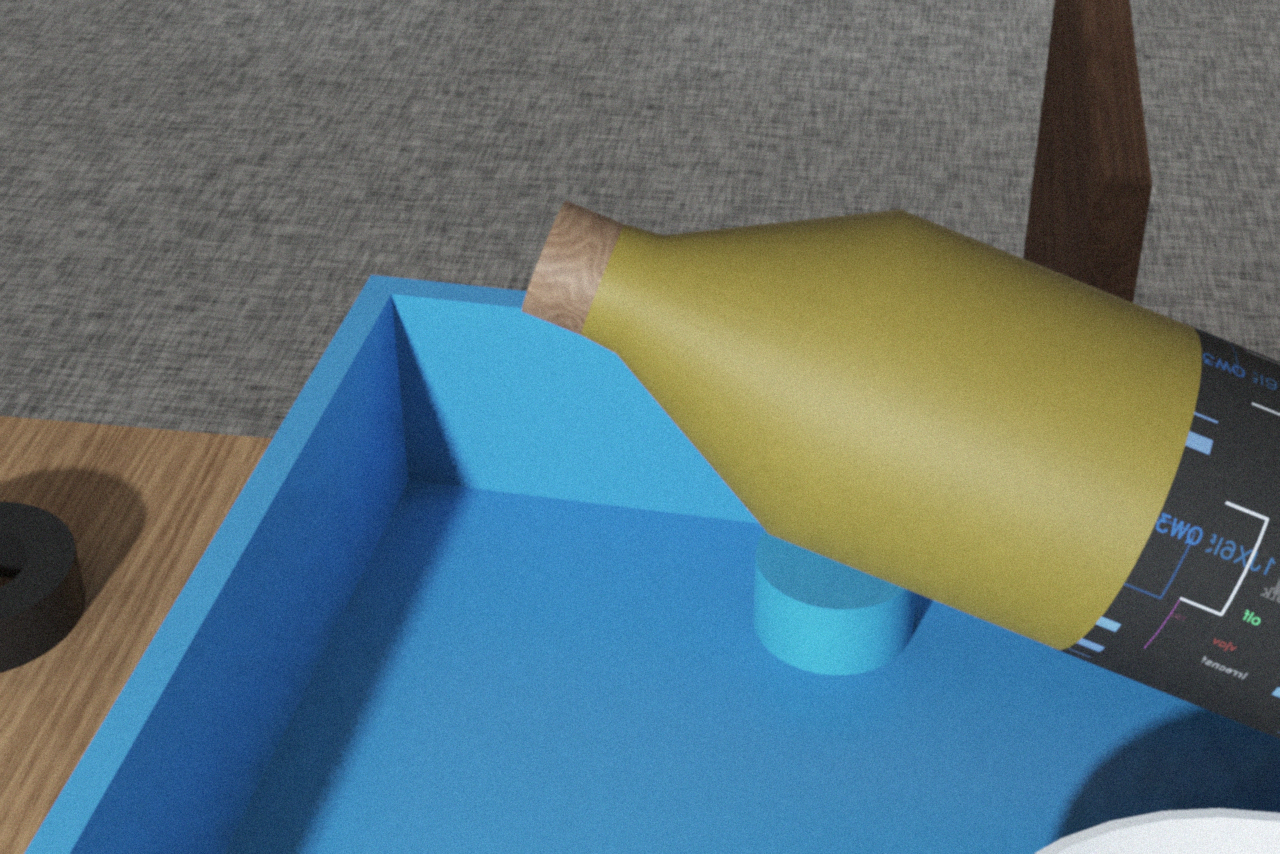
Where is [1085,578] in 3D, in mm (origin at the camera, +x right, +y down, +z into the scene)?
(104, 35, 472)

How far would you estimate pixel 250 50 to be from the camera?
308.7 cm

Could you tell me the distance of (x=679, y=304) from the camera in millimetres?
484

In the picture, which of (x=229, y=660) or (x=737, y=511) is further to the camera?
(x=737, y=511)

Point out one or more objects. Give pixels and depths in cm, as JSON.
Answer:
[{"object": "cylinder", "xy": [827, 611], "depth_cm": 57.2}]

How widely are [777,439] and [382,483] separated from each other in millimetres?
196

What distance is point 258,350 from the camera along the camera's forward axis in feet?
7.923

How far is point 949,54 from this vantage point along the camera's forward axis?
306.1cm

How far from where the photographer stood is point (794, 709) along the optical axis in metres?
0.574

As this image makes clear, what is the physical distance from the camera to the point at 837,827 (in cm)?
53.7

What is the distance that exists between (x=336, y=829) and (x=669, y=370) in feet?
0.518

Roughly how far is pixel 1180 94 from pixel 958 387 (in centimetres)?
262.9

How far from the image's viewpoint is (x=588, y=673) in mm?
586

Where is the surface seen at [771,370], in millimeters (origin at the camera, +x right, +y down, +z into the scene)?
(31, -13, 472)

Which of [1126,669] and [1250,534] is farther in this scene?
[1126,669]

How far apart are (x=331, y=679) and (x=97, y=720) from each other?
0.067m

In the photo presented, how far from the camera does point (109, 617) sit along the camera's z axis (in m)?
0.612

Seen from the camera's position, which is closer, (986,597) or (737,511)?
(986,597)
